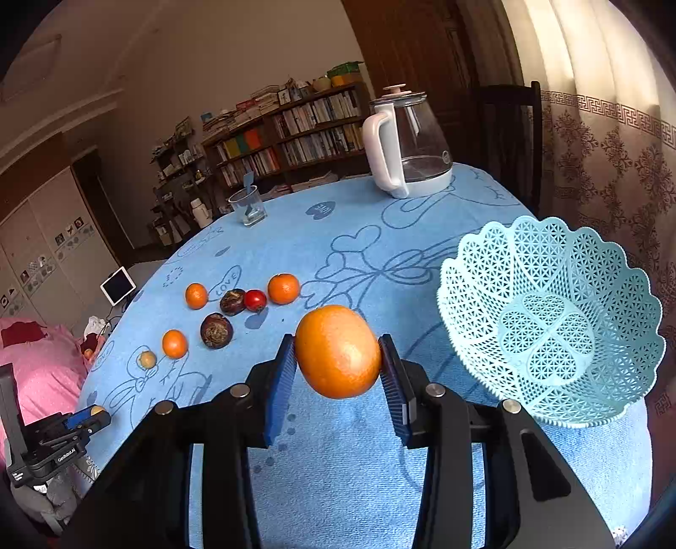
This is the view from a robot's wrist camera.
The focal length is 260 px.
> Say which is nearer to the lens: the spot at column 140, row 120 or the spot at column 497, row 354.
The spot at column 497, row 354.
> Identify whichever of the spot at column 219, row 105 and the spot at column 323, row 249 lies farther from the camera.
The spot at column 219, row 105.
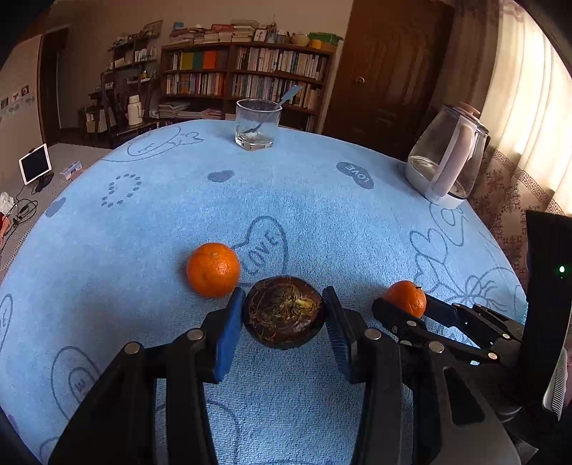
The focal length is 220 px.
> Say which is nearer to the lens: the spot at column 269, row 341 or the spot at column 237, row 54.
The spot at column 269, row 341.
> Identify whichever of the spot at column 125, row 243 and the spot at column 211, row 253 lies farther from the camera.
The spot at column 125, row 243.
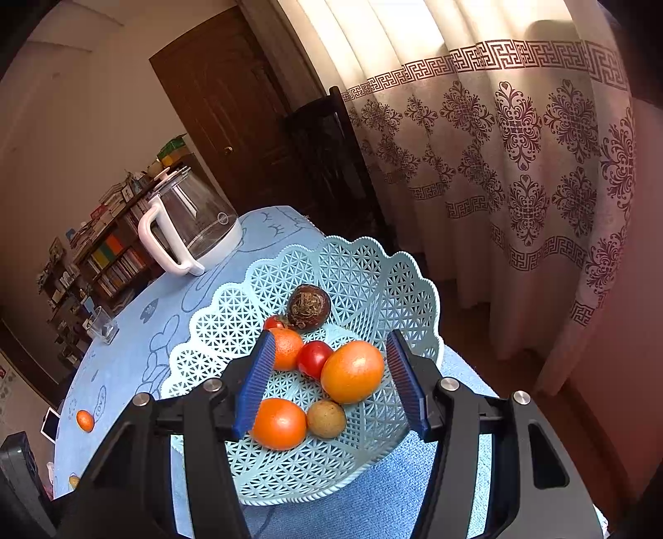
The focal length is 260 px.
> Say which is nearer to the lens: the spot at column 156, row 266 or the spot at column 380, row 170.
The spot at column 380, row 170.
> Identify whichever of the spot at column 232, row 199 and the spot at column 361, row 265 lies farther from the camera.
The spot at column 232, row 199.
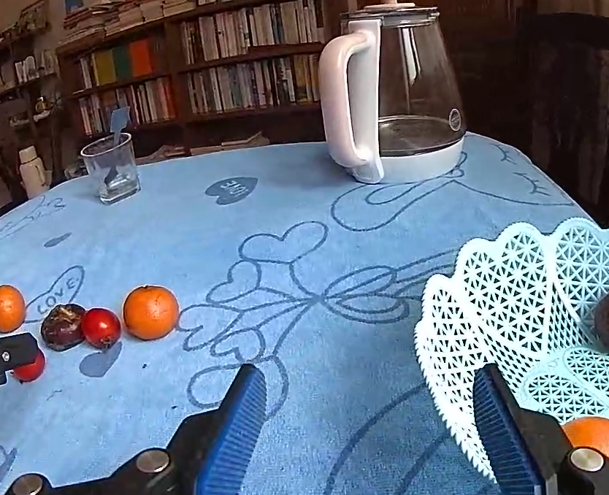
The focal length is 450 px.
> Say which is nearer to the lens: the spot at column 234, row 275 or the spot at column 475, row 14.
The spot at column 234, row 275.
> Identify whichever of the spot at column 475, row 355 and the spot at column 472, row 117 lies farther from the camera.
The spot at column 472, row 117.
